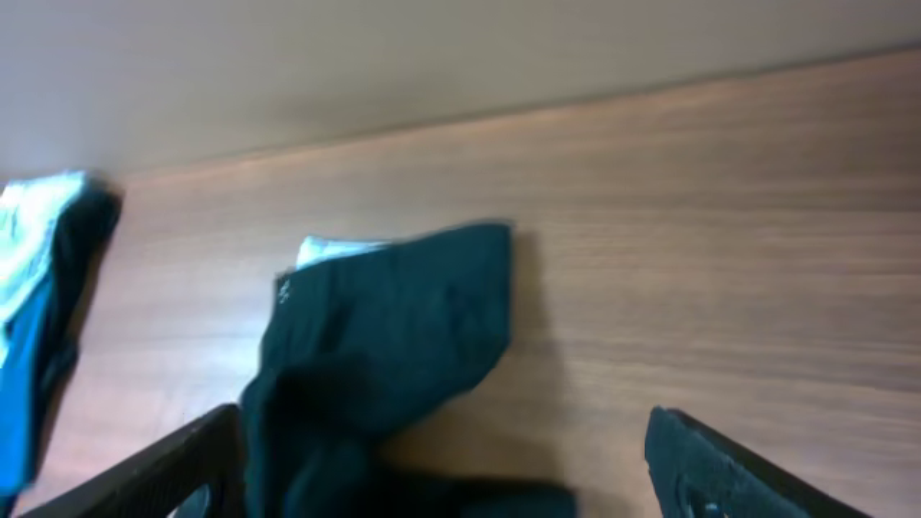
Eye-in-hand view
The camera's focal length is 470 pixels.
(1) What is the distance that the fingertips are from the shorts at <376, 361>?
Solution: 30.1 cm
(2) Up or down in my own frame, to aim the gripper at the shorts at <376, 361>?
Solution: down
